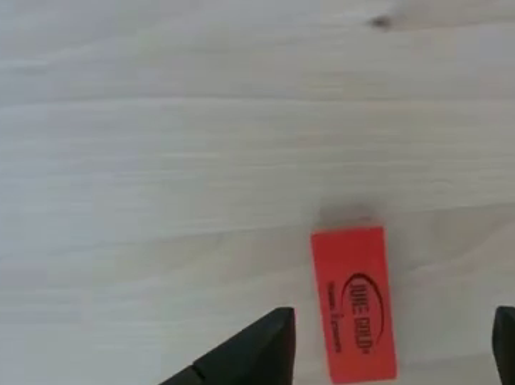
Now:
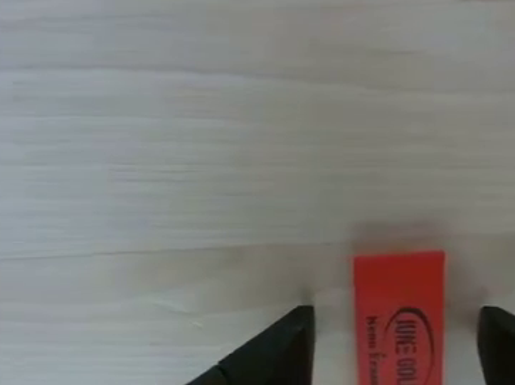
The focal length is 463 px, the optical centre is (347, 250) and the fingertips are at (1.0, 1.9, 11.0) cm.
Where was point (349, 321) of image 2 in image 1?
[312, 290]
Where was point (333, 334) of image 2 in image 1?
[301, 303]
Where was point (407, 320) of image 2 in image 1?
[359, 285]
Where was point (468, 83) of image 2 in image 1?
[392, 95]
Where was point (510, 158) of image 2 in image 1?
[428, 151]
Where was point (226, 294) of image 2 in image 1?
[210, 273]
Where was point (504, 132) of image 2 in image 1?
[421, 131]
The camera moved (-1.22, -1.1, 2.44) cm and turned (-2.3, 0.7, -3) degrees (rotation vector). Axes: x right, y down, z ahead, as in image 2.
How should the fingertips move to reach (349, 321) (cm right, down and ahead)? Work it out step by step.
In image 1: (312, 290)
Lens distortion: small
Without the rotation = (312, 290) rotated by (2.3, -0.7, 3) degrees = (305, 269)
Parallax in y = 269 - 321 = -52 px
Pixels from centre = 269 - 250 = 19 px
Depth = (focal length × move down - pixels from centre × move ahead) / parallax = (463 × (-1.1) - 19 × 2.44) / (-52) = (-509.3 - 46.36) / (-52) = -555.66 / (-52) = 10.7 cm
Right of the camera = (x - centre x) × depth / focal length = (349 - 347) × 10.7 / 463 = 0.0 cm
Down from the camera = (y - centre y) × depth / focal length = (321 - 250) × 10.7 / 463 = 1.6 cm
From the fingertips = (right, down, depth) - fingertips = (0.0, 1.6, 10.7) - (1.0, 1.9, 11.0) = (-1.0, -0.3, -0.3) cm
If I closed now, would that point be between the fingertips? yes
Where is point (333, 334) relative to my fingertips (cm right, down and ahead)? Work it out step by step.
In image 1: (301, 303)
Lens distortion: small
Without the rotation = (301, 303) rotated by (2.3, -0.7, 3) degrees = (293, 282)
Parallax in y = 282 - 334 = -52 px
Pixels from centre = 282 - 250 = 32 px
Depth = (focal length × move down - pixels from centre × move ahead) / parallax = (463 × (-1.1) - 32 × 2.44) / (-52) = (-509.3 - 78.08) / (-52) = -587.38 / (-52) = 11.3 cm
Right of the camera = (x - centre x) × depth / focal length = (333 - 347) × 11.3 / 463 = -0.3 cm
Down from the camera = (y - centre y) × depth / focal length = (334 - 250) × 11.3 / 463 = 2.1 cm
From the fingertips = (right, down, depth) - fingertips = (-0.3, 2.1, 11.3) - (1.0, 1.9, 11.0) = (-1.3, 0.2, 0.3) cm
If I closed now, would that point be between the fingertips? yes
